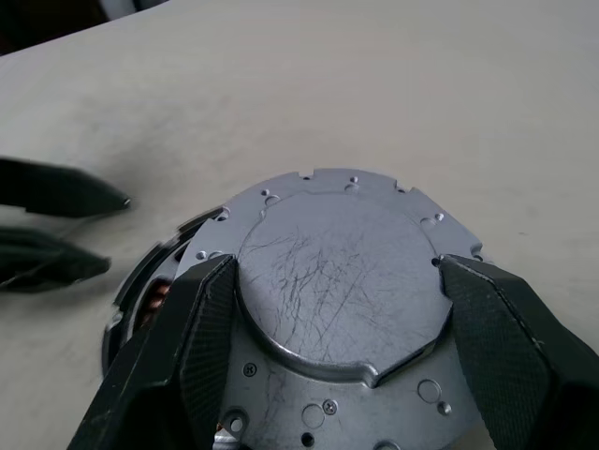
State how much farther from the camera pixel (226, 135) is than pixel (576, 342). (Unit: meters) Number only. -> 0.163
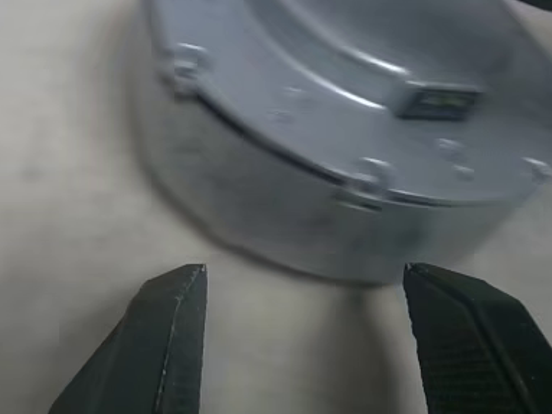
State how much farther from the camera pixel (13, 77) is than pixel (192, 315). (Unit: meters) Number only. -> 0.038
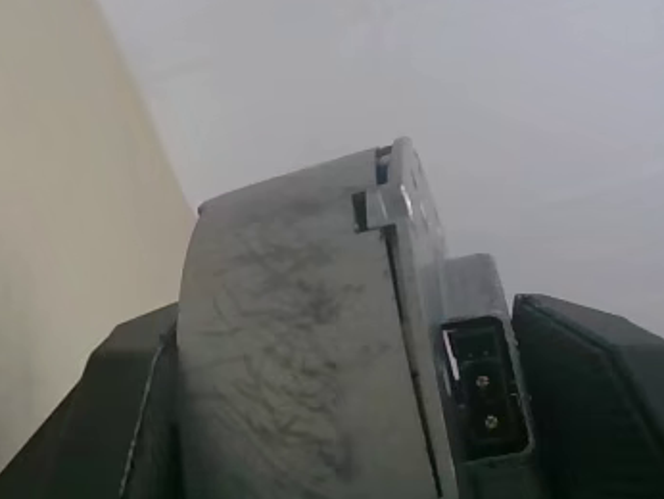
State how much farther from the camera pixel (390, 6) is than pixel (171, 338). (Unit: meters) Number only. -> 0.568
